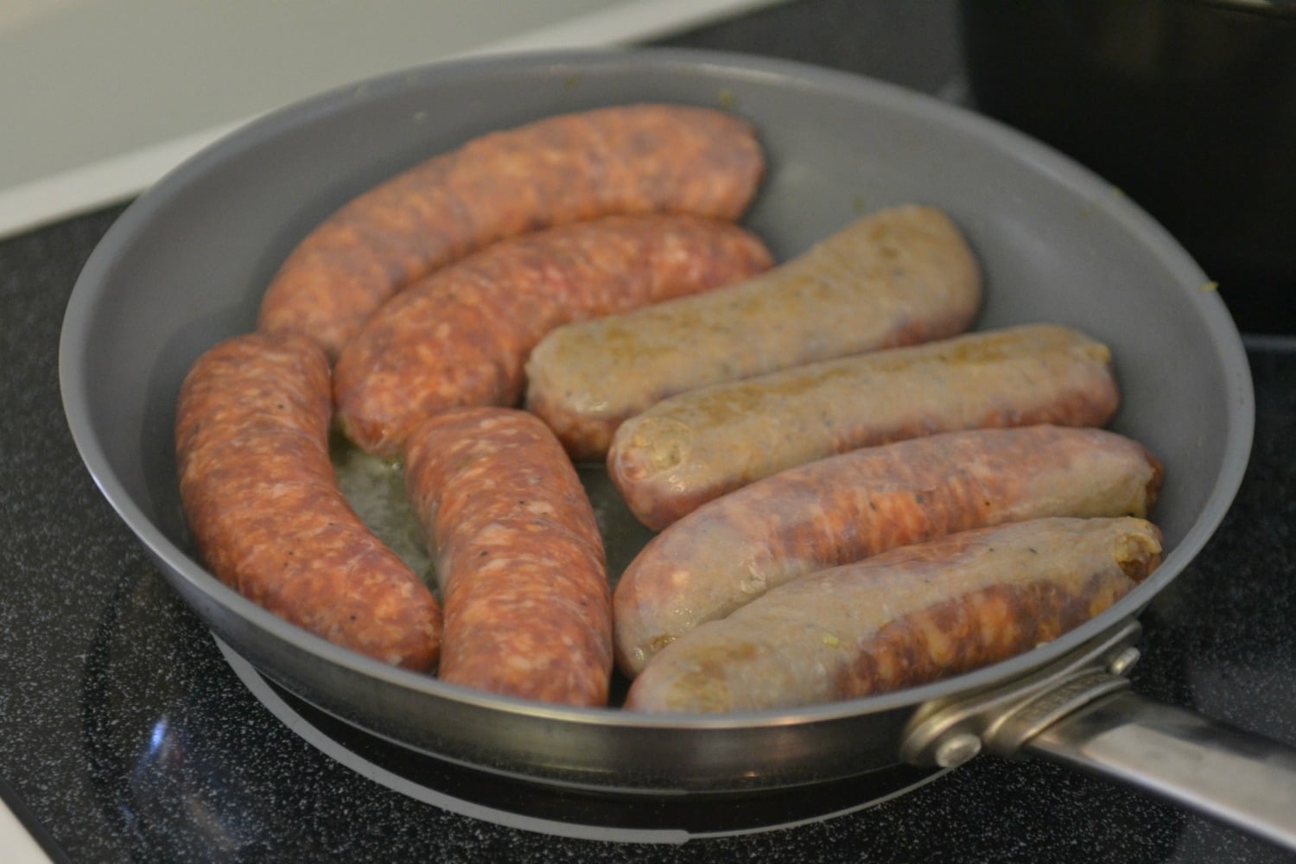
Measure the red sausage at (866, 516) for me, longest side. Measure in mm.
About 120 mm.
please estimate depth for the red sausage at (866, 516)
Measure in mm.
About 479 mm.
